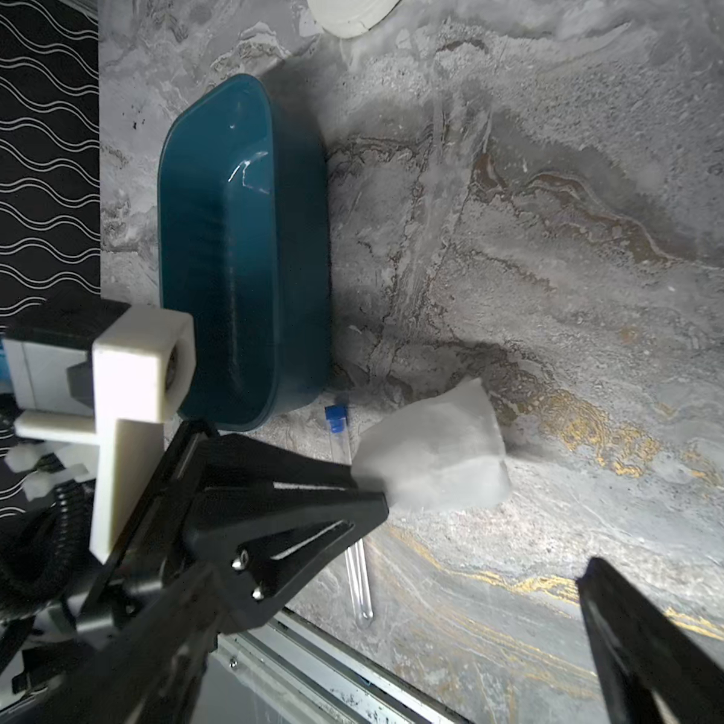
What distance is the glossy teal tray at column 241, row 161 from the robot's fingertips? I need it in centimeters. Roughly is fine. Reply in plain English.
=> Measured at the fingertips, my distance to the glossy teal tray at column 241, row 161 is 40 cm.
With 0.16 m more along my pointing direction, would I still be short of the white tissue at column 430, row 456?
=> nope
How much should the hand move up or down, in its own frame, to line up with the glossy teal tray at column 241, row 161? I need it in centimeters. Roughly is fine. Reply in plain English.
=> The up/down move of the end effector in its own frame that lines it up with the glossy teal tray at column 241, row 161 is 7 cm up.
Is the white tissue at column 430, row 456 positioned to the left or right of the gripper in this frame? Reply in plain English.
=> The white tissue at column 430, row 456 is positioned to the gripper's right.
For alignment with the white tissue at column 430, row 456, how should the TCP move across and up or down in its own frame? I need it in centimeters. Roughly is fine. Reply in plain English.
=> The in-plane displacement from the gripper axis to the white tissue at column 430, row 456 amounts to 1 cm right and 4 cm down.
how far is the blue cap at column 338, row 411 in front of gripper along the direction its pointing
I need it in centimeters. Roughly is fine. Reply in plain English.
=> Measured along the approach axis, the fingertips are short of the blue cap at column 338, row 411 by 20 cm.
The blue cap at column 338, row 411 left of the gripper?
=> yep
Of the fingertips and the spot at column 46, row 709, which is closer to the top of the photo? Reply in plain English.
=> The fingertips are closer to the top edge than the spot at column 46, row 709.
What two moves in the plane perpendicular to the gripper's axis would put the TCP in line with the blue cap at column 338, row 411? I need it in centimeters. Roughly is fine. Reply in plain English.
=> Aligning the claw with the blue cap at column 338, row 411 in the gripper frame takes 5 cm left and 9 cm down.
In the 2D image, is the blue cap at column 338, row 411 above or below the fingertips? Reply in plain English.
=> The blue cap at column 338, row 411 appears above the fingertips in the 2D image.
